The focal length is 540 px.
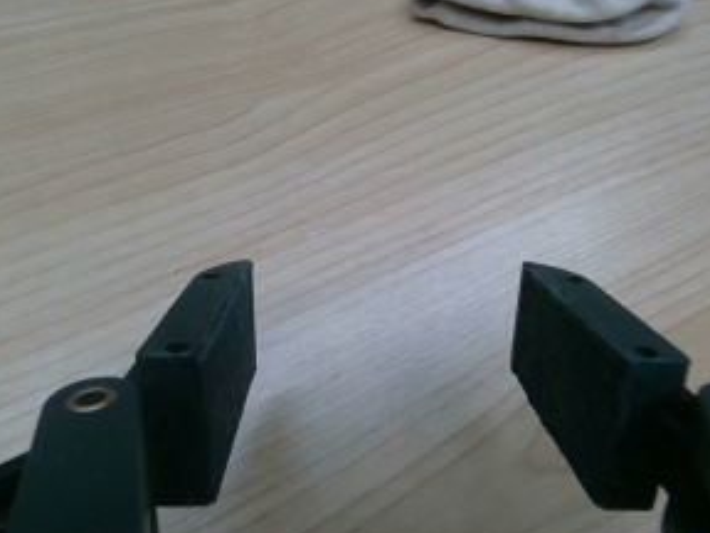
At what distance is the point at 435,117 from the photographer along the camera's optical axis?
0.172m

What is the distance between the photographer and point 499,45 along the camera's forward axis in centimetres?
19.5

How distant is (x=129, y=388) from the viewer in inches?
2.60

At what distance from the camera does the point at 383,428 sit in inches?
4.53

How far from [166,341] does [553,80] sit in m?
0.164

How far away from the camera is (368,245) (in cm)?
14.3

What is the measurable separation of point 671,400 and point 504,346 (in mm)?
58

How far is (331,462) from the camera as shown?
0.111 metres

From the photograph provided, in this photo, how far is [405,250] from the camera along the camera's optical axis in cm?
14.2

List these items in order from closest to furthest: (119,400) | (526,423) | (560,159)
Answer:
(119,400) < (526,423) < (560,159)

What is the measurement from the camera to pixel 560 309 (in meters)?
0.084

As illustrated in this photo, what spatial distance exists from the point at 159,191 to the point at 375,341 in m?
0.076

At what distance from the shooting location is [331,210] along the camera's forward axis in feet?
0.488

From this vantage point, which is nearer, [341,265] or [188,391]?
[188,391]

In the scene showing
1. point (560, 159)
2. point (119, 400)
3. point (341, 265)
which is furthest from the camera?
point (560, 159)

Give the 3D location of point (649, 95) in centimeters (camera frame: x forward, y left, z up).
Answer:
(18.2, -9.8, 5.7)

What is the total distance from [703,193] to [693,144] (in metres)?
0.021

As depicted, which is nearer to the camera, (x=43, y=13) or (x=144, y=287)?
(x=144, y=287)

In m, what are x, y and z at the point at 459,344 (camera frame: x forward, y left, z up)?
(0.127, -0.025, -0.018)

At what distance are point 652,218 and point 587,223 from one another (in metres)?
0.018

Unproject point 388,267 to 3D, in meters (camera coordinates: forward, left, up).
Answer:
(0.139, -0.008, 0.000)

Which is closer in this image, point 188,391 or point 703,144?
point 188,391
